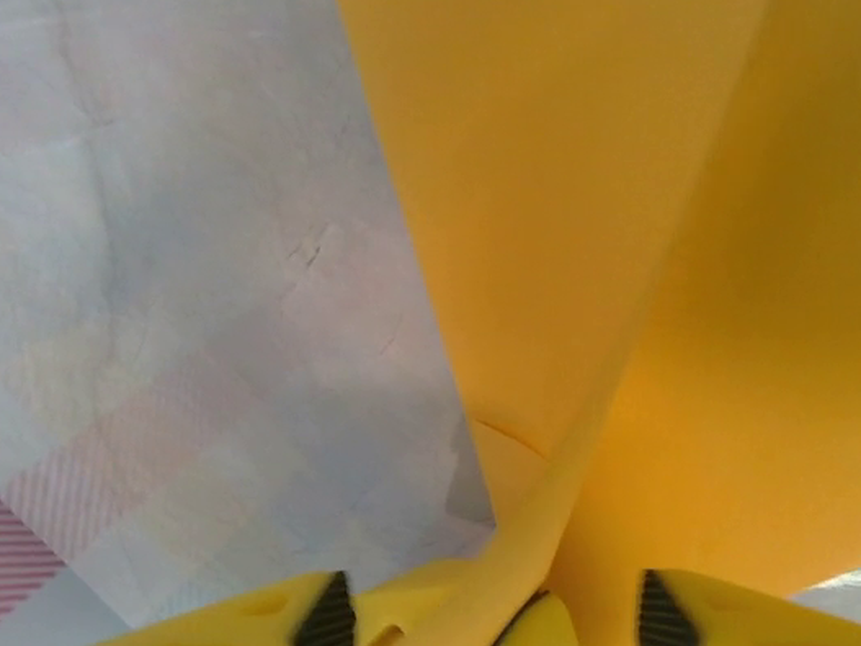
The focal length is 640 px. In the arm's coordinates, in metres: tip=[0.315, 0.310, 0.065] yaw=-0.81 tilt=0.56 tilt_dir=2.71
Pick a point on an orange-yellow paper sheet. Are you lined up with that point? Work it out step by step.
Orange-yellow paper sheet: at (693, 190)
Going straight down, the gripper lands at: (617, 403)
Gap right in the image ≈ 0.007 m
Gap up in the image ≈ 0.045 m
Image right, in the arm's axes = (cos(yaw), sin(yaw)) = (cos(-0.81), sin(-0.81)) = (0.689, -0.724)
Image up, in the arm's axes = (-sin(yaw), cos(yaw)) = (0.724, 0.689)
Move = gap right × image right + gap up × image up = 0.007 × (0.689, -0.724) + 0.045 × (0.724, 0.689) = (0.037, 0.026) m
New position = tip + move = (0.315, 0.310) + (0.037, 0.026) = (0.352, 0.336) m
Length of the move = √(0.037² + 0.026²) = 0.045 m
Lined up (within 0.02 m)? 0.045 ≥ 0.02, so no
